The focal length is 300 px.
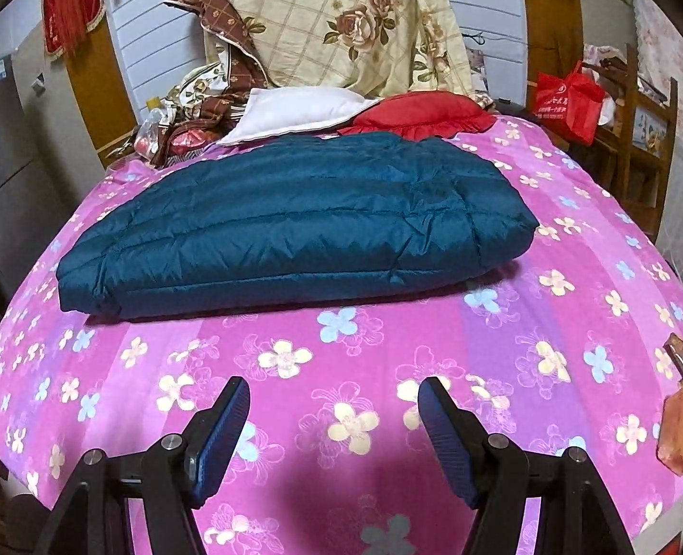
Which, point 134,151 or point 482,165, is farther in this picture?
point 134,151

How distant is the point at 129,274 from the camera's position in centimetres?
25.0

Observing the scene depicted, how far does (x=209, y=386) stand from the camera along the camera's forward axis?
0.745 feet

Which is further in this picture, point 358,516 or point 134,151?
point 134,151

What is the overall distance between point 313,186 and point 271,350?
0.16m

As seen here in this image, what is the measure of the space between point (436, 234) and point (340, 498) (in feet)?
0.70

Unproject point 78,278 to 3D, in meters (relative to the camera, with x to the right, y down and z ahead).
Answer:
(-0.313, -0.009, 0.249)

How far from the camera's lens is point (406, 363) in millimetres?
226

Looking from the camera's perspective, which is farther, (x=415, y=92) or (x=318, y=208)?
(x=415, y=92)

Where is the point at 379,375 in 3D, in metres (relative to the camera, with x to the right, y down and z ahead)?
(0.030, 0.077, 0.222)

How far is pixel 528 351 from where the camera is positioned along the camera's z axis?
215 millimetres

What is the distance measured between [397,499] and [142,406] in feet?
0.78

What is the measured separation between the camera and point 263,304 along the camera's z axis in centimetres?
27.2

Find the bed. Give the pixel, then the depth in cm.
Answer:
[336, 372], 22.8 cm

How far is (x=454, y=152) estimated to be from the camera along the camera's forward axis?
1.022 ft

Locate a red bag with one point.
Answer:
(565, 100)

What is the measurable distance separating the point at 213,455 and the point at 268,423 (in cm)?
14.5

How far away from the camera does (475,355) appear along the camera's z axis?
0.22m

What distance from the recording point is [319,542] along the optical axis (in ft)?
0.43
